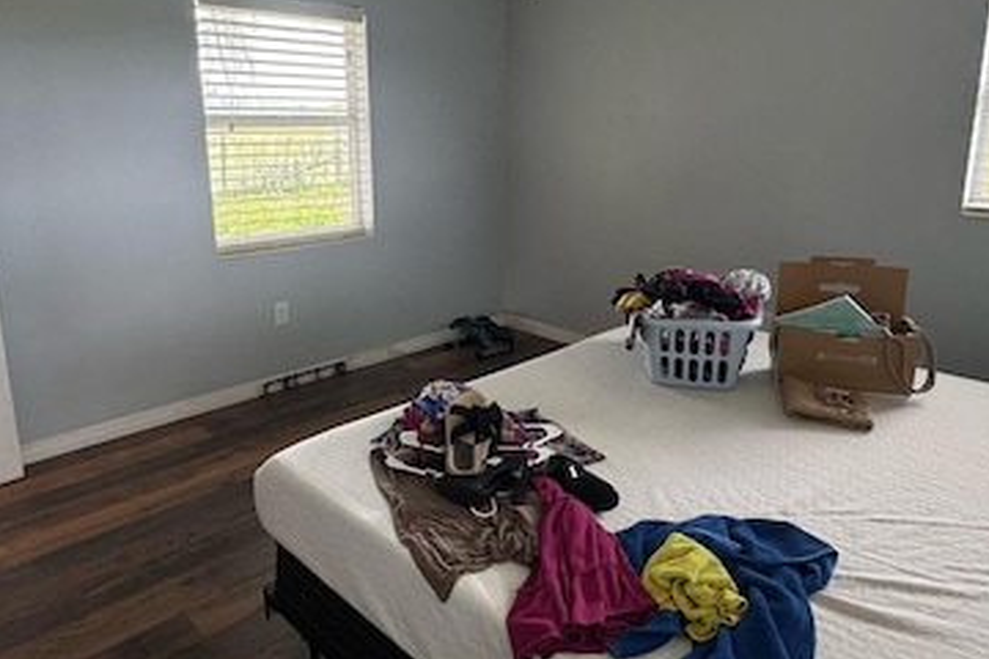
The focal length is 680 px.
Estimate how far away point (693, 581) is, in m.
1.122
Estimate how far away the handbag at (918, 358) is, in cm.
194.4
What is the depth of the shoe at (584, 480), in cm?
147.3
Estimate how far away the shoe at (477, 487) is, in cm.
145.7
